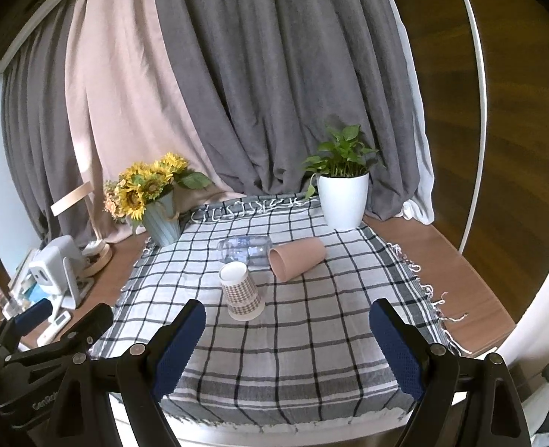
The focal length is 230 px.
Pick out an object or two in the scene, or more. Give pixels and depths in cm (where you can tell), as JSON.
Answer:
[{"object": "white plant pot", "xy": [343, 199], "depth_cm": 55.7}, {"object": "clear glass", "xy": [245, 248]}, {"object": "pink cup", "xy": [297, 258], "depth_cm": 44.9}, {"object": "plaid cloth", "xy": [321, 319], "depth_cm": 36.9}, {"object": "checked paper cup", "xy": [241, 291], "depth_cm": 37.2}, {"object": "sunflower pot", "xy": [163, 222], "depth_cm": 65.0}]

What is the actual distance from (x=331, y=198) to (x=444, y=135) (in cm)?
35.3

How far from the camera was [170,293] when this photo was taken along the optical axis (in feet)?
1.59

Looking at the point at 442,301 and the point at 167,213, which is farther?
the point at 167,213

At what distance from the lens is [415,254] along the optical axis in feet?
1.56

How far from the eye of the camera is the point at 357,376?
0.854ft

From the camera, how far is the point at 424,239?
51.9 cm

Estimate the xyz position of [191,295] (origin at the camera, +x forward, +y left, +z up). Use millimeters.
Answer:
(471, 186, -157)

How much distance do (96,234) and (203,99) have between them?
26.22 inches

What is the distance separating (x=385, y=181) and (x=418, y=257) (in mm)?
237

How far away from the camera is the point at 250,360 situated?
0.32 m

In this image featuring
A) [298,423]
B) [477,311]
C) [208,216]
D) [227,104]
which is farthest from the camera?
[208,216]

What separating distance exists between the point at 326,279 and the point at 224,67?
62.5cm

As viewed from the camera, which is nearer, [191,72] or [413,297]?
[413,297]

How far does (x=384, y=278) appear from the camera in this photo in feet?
1.38

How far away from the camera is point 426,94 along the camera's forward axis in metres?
0.45

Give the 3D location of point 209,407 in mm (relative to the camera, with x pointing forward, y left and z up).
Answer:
(253, 103, -272)

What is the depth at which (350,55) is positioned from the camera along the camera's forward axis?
1.607 ft
